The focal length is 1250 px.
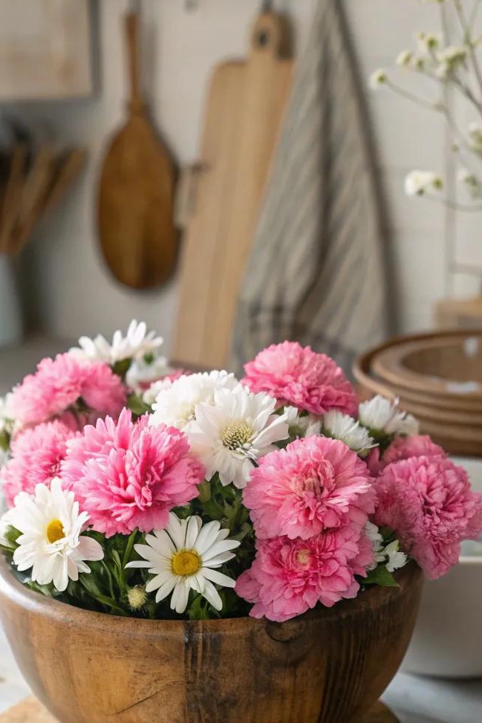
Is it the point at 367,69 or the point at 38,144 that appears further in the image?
the point at 38,144

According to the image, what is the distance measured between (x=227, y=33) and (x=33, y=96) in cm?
40

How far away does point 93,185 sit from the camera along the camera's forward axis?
253cm

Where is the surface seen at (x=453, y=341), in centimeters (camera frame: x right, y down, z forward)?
(26, -2, 152)

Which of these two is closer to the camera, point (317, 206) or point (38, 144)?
point (317, 206)

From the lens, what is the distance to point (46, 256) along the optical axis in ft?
8.81

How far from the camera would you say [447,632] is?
974mm

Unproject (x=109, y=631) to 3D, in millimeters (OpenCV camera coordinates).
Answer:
(-78, 160, 729)

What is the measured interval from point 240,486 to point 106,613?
114 millimetres

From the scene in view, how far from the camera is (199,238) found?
2.28 m

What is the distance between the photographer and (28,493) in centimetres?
79

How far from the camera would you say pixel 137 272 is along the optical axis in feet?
7.97

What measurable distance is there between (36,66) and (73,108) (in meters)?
0.18

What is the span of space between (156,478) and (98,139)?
189cm

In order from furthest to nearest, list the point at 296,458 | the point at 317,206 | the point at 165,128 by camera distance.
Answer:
the point at 165,128 > the point at 317,206 > the point at 296,458

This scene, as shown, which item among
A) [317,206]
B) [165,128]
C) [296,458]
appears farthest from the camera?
[165,128]

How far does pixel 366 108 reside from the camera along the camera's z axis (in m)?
2.02

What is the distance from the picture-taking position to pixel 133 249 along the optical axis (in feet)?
7.96

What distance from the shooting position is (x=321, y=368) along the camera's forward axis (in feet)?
2.78

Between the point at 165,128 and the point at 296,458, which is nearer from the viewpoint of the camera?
the point at 296,458

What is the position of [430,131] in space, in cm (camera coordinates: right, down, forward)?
(29, -35, 195)

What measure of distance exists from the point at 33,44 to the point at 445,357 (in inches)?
48.5

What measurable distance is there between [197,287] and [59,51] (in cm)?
54
